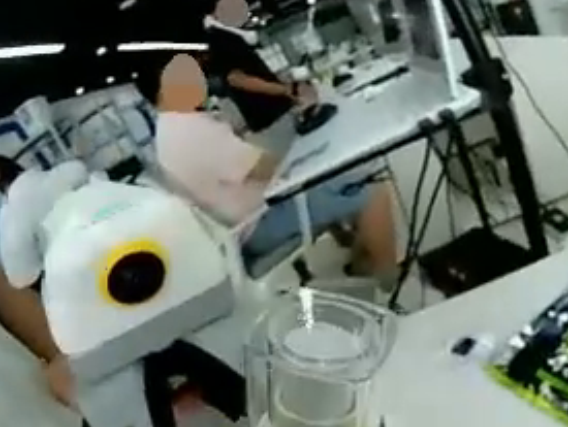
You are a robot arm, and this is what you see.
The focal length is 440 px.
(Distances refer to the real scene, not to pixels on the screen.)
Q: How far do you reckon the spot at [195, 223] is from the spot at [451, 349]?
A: Straight line: 0.312 meters.
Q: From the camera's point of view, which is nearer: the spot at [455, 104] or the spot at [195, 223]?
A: It's the spot at [195, 223].
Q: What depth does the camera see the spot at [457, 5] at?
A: Maybe 0.537 meters.
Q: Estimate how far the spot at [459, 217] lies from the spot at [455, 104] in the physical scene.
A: ~1.527 meters
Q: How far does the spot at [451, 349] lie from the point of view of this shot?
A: Estimated at 0.371 meters.
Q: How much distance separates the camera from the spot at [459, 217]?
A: It's 1.815 meters away.
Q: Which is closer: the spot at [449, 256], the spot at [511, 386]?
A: The spot at [511, 386] is closer.
